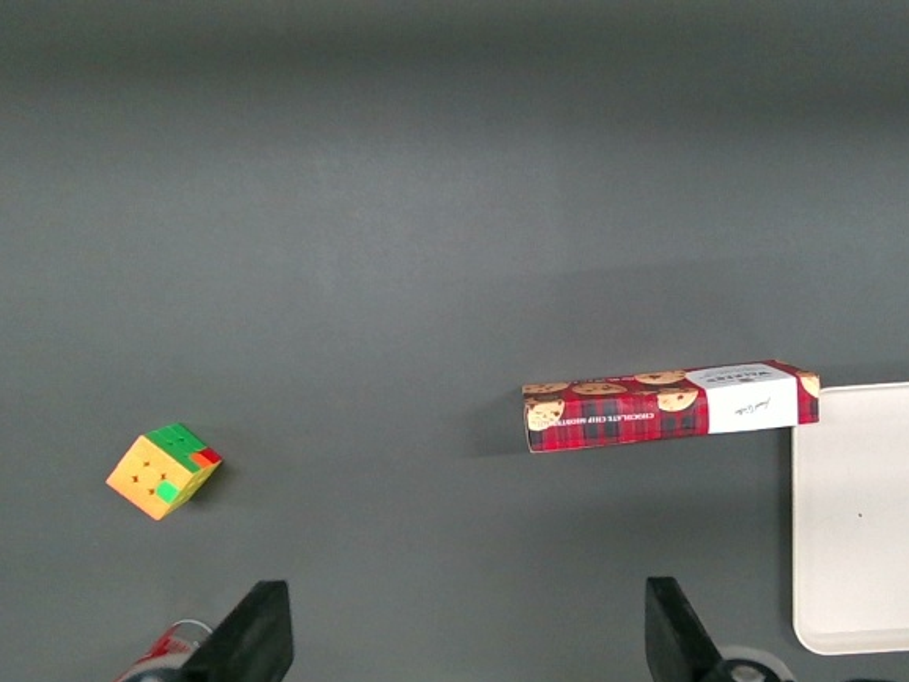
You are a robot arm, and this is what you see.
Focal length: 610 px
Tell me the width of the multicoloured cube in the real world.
Approx. 2.6 inches.
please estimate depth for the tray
Approx. 22.8 inches.
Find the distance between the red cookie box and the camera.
Approx. 19.0 inches.
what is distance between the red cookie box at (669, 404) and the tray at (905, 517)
Approx. 11.5 inches.
